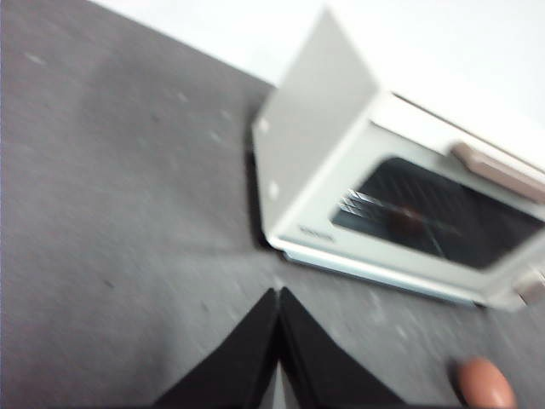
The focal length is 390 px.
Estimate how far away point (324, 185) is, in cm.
32.2
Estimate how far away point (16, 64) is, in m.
0.414
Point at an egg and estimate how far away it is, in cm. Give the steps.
Position in the image: (485, 386)
Edges: (458, 383), (508, 383)
Span in pixels = 508 - 458 = 50 px
Physical span ≈ 4.8 cm
Distance = focal length * physical span / span in pixels = 390 * 4.8 / 50 = 37.4 cm
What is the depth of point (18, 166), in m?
0.322
